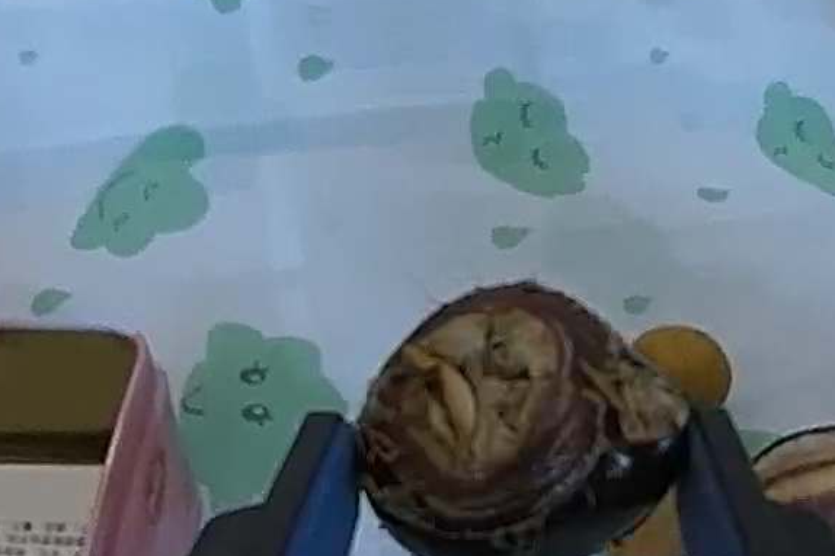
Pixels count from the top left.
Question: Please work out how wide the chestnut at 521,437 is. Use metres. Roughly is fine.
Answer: 0.04 m

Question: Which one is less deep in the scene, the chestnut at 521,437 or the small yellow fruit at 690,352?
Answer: The chestnut

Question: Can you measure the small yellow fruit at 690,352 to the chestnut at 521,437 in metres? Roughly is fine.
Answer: 0.12 m

